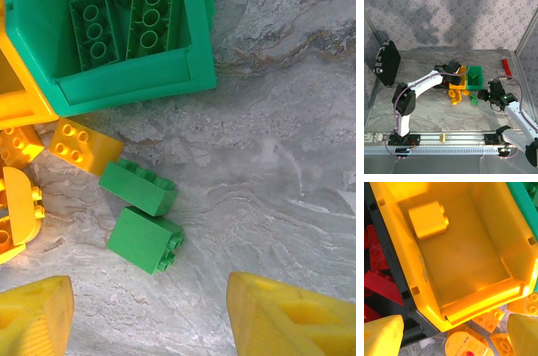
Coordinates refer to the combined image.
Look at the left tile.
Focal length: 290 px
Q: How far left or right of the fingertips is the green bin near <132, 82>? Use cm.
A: 1.0 centimetres left
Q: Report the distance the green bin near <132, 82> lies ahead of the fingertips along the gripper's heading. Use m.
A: around 0.131 metres
